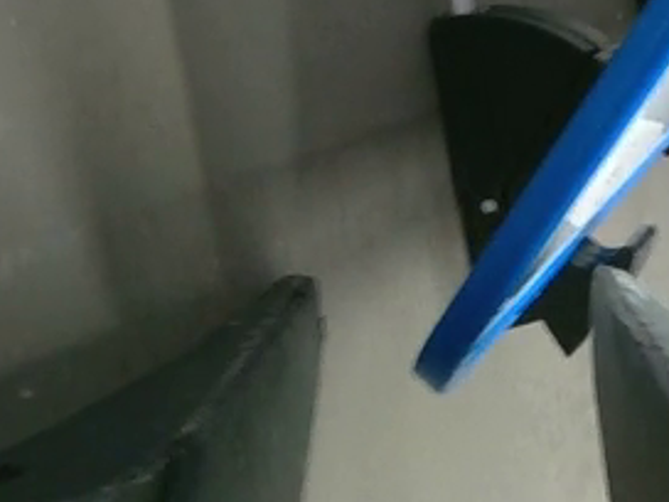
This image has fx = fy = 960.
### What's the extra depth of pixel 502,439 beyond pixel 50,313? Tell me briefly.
Approximately 105 millimeters.

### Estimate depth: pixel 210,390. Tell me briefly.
About 99 millimeters from the camera.

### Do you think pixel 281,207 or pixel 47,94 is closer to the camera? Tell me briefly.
Pixel 47,94 is closer to the camera.

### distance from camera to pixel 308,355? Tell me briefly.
That's 138 millimeters.

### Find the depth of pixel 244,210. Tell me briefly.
147 millimeters.

